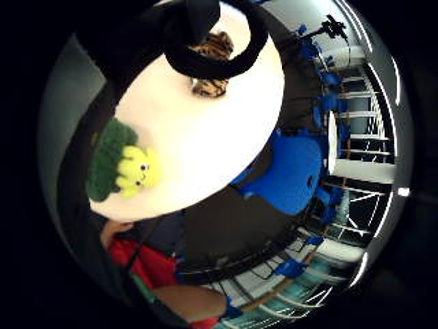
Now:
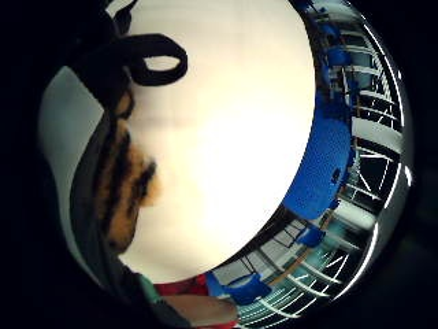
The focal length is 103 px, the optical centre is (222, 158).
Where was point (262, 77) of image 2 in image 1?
[250, 97]
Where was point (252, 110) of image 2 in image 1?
[245, 102]
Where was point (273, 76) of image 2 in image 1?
[253, 97]
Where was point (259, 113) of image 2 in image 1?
[247, 104]
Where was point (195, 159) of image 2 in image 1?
[231, 105]
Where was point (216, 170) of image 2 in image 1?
[235, 110]
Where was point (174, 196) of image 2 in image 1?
[223, 111]
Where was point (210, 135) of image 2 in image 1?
[235, 103]
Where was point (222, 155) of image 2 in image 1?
[237, 108]
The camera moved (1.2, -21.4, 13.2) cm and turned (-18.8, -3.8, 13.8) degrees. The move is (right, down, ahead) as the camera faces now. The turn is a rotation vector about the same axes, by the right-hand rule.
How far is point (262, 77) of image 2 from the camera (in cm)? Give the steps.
In image 1: (250, 97)
Lens distortion: too large to triangulate
Depth ≈ 6.1 cm
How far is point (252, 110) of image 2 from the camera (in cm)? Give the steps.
In image 1: (245, 102)
Lens distortion: too large to triangulate
Depth ≈ 6.5 cm
